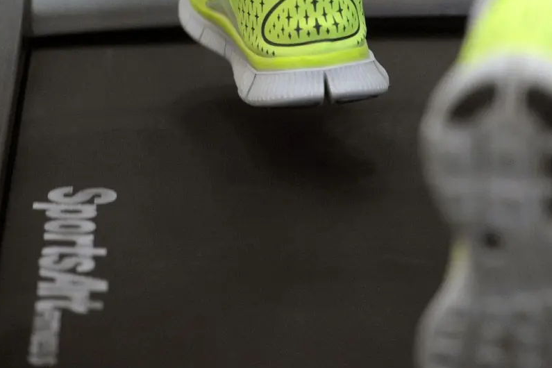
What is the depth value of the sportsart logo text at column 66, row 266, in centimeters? The camera is 111 centimeters from the sportsart logo text at column 66, row 266.
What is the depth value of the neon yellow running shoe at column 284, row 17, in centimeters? The camera is 108 centimeters from the neon yellow running shoe at column 284, row 17.
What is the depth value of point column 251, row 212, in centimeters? The camera is 115 centimeters from point column 251, row 212.
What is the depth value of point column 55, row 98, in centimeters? The camera is 124 centimeters from point column 55, row 98.
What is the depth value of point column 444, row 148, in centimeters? The camera is 74 centimeters from point column 444, row 148.
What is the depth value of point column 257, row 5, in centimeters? The camera is 110 centimeters from point column 257, row 5.
